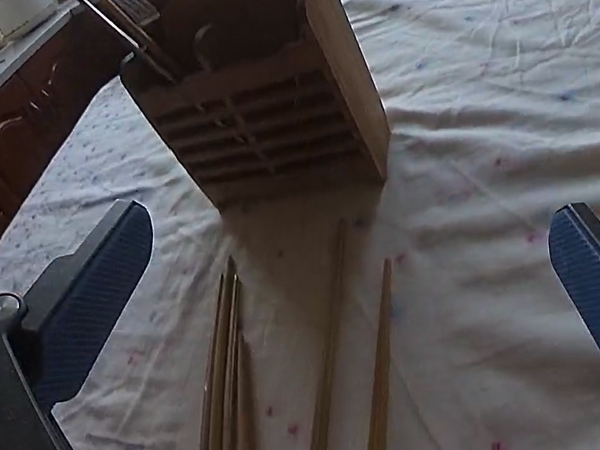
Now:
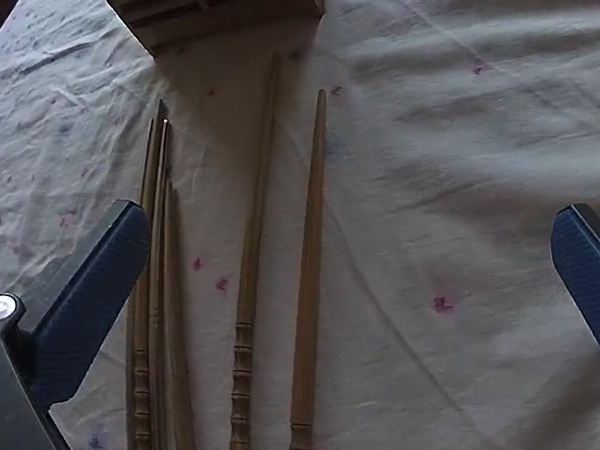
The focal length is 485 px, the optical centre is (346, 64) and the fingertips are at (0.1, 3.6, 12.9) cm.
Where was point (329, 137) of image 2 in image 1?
[394, 302]
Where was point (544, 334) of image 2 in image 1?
out of view
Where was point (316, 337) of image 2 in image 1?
out of view
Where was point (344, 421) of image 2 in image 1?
out of view
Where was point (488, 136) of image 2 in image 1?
[540, 299]
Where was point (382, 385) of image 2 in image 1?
out of view
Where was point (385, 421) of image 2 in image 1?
out of view
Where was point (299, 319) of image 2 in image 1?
out of view
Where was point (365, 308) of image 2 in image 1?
out of view
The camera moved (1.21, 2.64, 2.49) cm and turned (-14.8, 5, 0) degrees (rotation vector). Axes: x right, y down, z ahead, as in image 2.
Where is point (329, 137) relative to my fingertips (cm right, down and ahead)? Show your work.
Same point in image 1: (394, 302)
Lens distortion: too large to triangulate
Depth by eye ~ 23.5 cm
Right of the camera = (x - centre x) * depth / focal length = (329 - 346) * 23.5 / 485 = -0.8 cm
Down from the camera = (y - centre y) * depth / focal length = (137 - 64) * 23.5 / 485 = 3.5 cm
Offset = (right, down, depth) - fingertips = (-0.8, 3.5, 23.5) - (0.1, 3.6, 12.9) = (-0.9, -0.1, 10.6) cm
Would closing now pinch that exact spot? no
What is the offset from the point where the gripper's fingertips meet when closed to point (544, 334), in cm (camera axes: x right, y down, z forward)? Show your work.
Same point in image 1: out of view, so can't triangulate
Depth by eye ~ 13.8 cm
Right of the camera ~ 6.9 cm
Down from the camera ~ 9.3 cm
Offset = (right, down, depth) - fingertips = (6.9, 9.3, 13.8) - (0.1, 3.6, 12.9) = (6.8, 5.7, 0.9) cm
Would closing now pinch that exact spot? no
